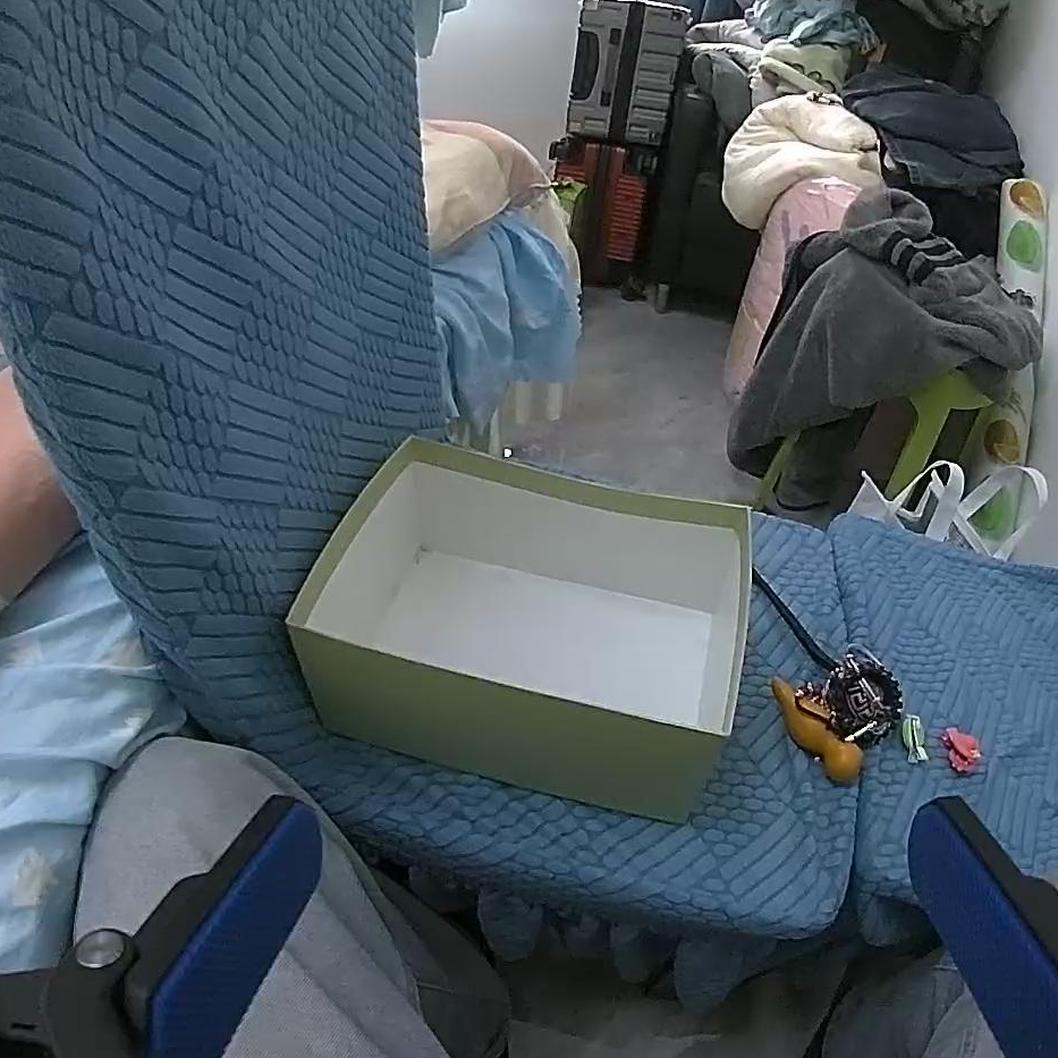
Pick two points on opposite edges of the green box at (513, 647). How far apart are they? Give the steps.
True size ≈ 19.9 cm
Endpoints: (487, 774), (551, 472)
Apparent size = √((551 - 487)² + (774 - 472)²) = 309 px
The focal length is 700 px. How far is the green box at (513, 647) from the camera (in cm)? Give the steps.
Depth = focal length × true size / apparent size = 700 × 19.9 / 309 = 45.1 cm
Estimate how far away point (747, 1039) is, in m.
0.674
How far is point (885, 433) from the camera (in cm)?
107.5
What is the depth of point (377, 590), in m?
0.474
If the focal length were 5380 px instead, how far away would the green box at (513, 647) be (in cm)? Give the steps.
Depth = focal length × true size / apparent size = 5380 × 19.9 / 309 = 346.5 cm
